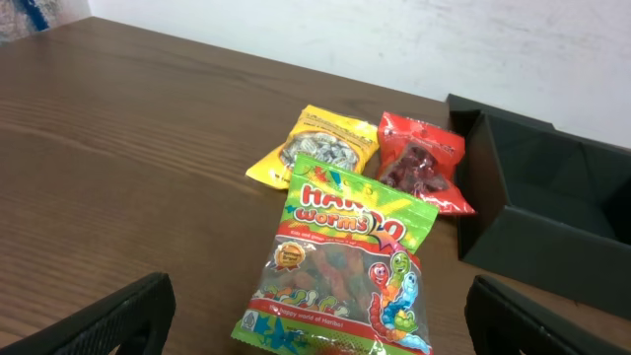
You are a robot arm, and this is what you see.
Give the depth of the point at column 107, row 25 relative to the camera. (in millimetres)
Maybe 596 millimetres.

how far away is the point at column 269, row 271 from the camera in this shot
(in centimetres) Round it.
I'd say 25 centimetres.

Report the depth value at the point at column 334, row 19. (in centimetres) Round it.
Around 57 centimetres.

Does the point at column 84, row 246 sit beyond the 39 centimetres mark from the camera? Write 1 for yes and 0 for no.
0

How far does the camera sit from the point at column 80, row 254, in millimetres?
It's 248 millimetres away.

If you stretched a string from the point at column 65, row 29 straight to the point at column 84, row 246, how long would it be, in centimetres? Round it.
roughly 50 centimetres

